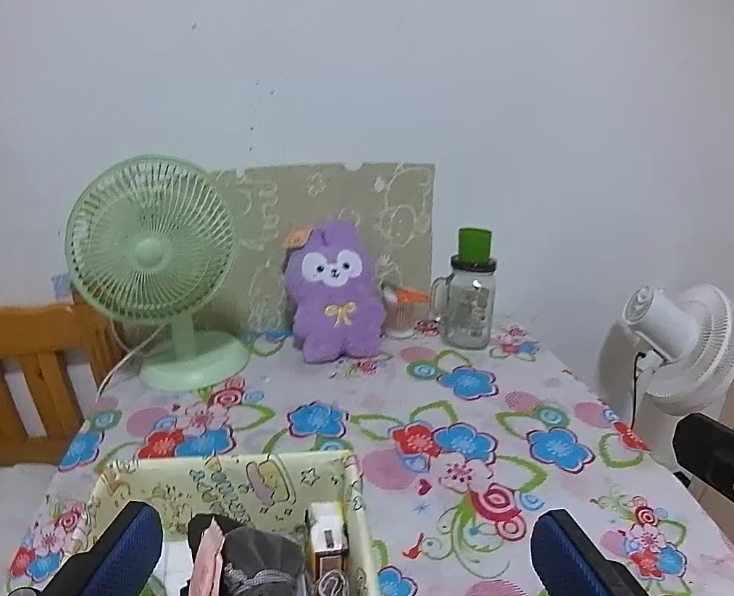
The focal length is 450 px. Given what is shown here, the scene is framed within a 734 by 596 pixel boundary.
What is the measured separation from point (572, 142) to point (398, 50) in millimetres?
373

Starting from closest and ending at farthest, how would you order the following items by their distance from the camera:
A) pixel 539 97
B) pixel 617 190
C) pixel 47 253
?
pixel 47 253, pixel 539 97, pixel 617 190

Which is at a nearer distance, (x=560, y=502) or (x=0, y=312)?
(x=560, y=502)

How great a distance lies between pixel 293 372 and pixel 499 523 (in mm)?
373

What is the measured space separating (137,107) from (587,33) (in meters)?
0.835

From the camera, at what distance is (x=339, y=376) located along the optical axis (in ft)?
2.044

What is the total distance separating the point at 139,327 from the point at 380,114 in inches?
21.81

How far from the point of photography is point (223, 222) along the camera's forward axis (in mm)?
522

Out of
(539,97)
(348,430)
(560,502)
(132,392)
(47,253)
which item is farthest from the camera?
(539,97)

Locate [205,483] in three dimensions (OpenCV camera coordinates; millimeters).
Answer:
(-123, 137, 300)

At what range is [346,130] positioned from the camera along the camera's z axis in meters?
0.704

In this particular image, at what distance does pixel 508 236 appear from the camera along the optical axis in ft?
2.675

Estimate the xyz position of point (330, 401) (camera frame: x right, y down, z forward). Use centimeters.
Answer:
(-4.6, 13.3, 56.1)

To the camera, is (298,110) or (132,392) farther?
(298,110)

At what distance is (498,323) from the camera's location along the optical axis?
813mm

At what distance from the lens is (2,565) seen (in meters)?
0.329

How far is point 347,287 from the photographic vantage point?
66.8 cm

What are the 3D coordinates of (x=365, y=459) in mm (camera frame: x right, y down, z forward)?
(-1, 170, 450)

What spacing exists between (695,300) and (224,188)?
3.135ft

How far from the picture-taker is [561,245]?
84.1 centimetres

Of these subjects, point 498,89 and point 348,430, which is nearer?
point 348,430

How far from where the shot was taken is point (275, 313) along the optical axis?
2.550 feet

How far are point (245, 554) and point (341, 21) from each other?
74.3cm
